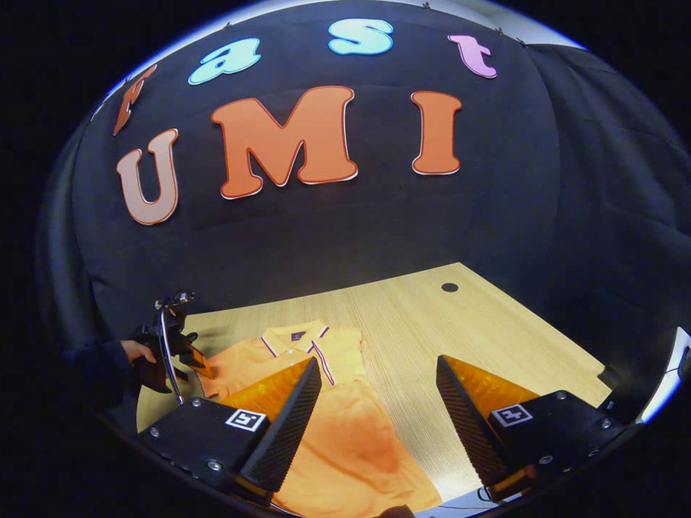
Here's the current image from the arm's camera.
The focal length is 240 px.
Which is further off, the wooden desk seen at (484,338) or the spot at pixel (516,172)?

the spot at pixel (516,172)

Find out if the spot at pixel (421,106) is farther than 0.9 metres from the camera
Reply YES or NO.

NO

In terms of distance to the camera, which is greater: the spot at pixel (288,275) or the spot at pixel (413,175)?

the spot at pixel (288,275)

